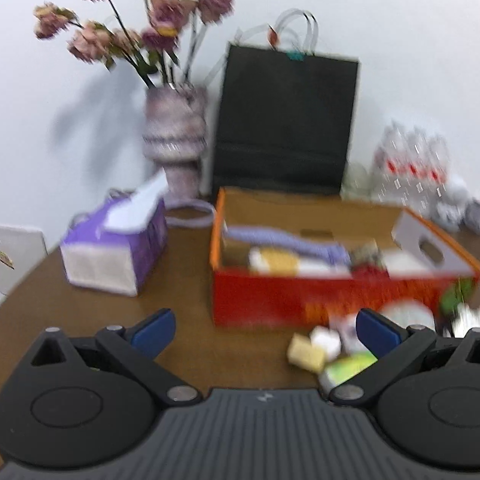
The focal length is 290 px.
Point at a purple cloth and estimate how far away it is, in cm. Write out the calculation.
Pixel: (335, 254)
Edge pixels: (225, 228), (349, 257)
Size in the image = sqrt((349 - 225)^2 + (257 - 228)^2) = 127 px
Real size ≈ 14.2 cm
Distance from the camera = focal length * real size / size in the image = 290 * 14.2 / 127 = 32.4 cm
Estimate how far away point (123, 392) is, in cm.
5.4
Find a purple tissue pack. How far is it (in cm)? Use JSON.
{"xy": [100, 259], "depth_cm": 27.7}
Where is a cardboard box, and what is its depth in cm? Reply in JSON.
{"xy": [246, 298], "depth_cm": 25.7}
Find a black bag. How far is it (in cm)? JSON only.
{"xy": [286, 107], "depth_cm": 48.9}
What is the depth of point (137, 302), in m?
0.294
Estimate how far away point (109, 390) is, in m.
0.054
